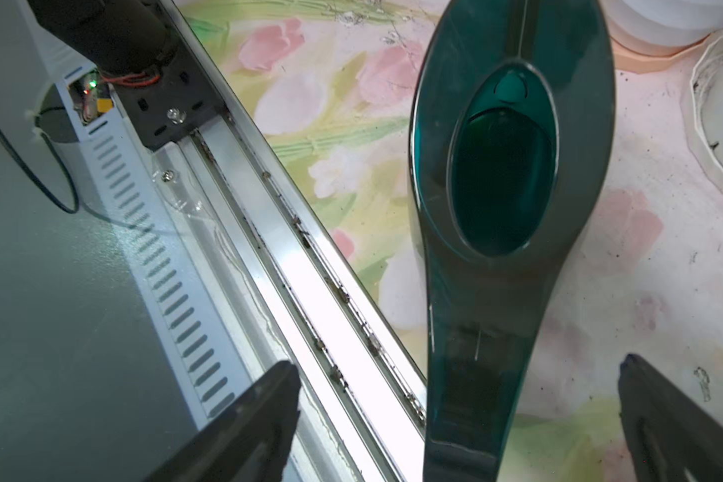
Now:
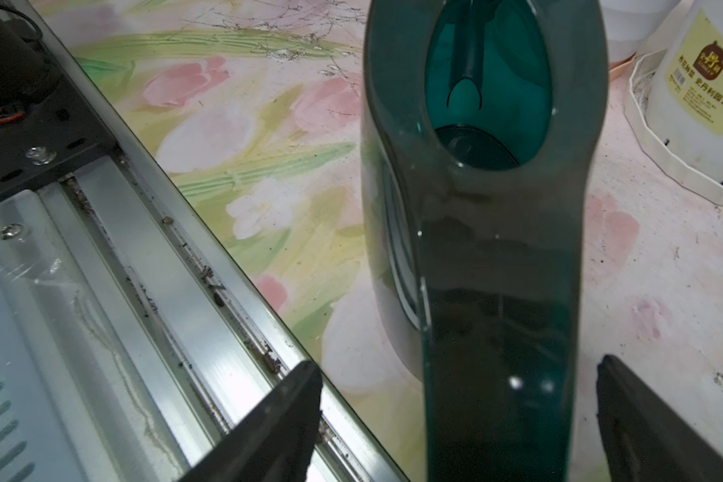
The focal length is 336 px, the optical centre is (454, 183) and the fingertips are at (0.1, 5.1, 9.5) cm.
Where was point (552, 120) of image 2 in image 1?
[544, 212]
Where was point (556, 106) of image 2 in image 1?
[551, 200]
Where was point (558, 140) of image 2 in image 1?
[544, 237]
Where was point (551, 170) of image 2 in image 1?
[533, 262]
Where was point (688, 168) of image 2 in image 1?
out of view
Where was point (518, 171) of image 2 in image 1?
[507, 261]
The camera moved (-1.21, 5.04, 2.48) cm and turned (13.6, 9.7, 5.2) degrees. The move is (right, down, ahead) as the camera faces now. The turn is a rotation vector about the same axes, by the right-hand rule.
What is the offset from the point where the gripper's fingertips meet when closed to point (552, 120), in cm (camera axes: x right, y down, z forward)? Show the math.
Same point in image 1: (544, 212)
Lens distortion: small
With the camera's turn undone = (544, 212) rotated by (-13.6, -9.7, -5.2) degrees = (494, 287)
Parallax in y = 287 - 120 = 167 px
Pixels from centre = 287 - 183 = 104 px
Depth = (focal length × move down - pixels from centre × move ahead) / parallax = (336 × 5.04 - 104 × 2.48) / 167 = (1693.44 - 257.92) / 167 = 1435.52 / 167 = 8.6 cm
Right of the camera = (x - centre x) × depth / focal length = (552 - 454) × 8.6 / 336 = 2.5 cm
Down from the camera = (y - centre y) × depth / focal length = (120 - 183) × 8.6 / 336 = -1.6 cm
Offset = (right, down, depth) - fingertips = (2.5, -1.6, 8.6) - (0.1, 5.1, 9.5) = (2.4, -6.7, -0.9) cm
Between the fingers? no
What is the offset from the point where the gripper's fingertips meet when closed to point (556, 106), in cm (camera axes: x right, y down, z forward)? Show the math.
Same point in image 1: (551, 200)
Lens distortion: small
With the camera's turn undone = (551, 200) rotated by (-13.6, -9.7, -5.2) degrees = (499, 274)
Parallax in y = 274 - 106 = 168 px
Pixels from centre = 274 - 183 = 91 px
Depth = (focal length × move down - pixels from centre × move ahead) / parallax = (336 × 5.04 - 91 × 2.48) / 168 = (1693.44 - 225.68) / 168 = 1467.76 / 168 = 8.7 cm
Right of the camera = (x - centre x) × depth / focal length = (556 - 454) × 8.7 / 336 = 2.6 cm
Down from the camera = (y - centre y) × depth / focal length = (106 - 183) × 8.7 / 336 = -2.0 cm
Offset = (right, down, depth) - fingertips = (2.6, -2.0, 8.7) - (0.1, 5.1, 9.5) = (2.5, -7.1, -0.8) cm
Between the fingers? no
